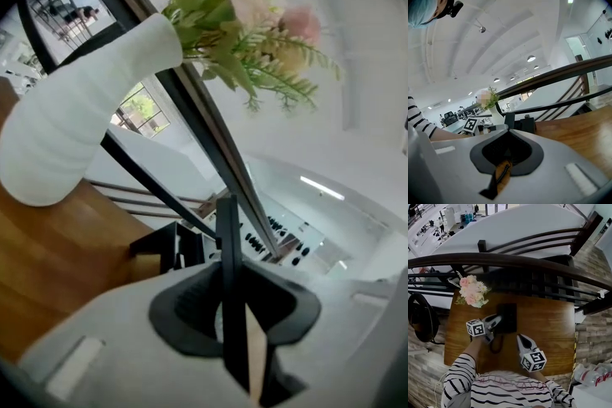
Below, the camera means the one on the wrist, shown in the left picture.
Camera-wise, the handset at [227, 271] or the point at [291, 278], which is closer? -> The point at [291, 278].
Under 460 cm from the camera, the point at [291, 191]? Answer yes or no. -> Yes.
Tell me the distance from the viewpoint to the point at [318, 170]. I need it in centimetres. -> Approximately 141.2 cm.
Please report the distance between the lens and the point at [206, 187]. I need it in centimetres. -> Approximately 235.4 cm.
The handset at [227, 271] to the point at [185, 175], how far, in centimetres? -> Approximately 196.8 cm.
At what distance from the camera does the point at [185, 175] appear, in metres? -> Approximately 1.971 m.
